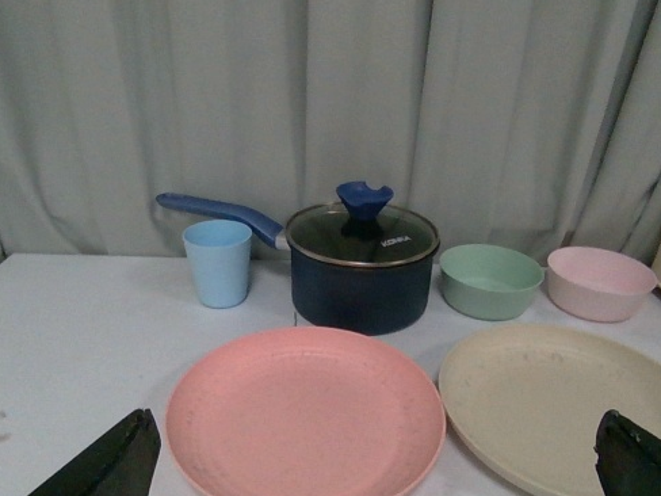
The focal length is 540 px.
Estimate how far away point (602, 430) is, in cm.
9.9
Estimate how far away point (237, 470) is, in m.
0.42
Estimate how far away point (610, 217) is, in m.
0.68
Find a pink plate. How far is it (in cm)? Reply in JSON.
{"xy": [304, 420], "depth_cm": 47.2}
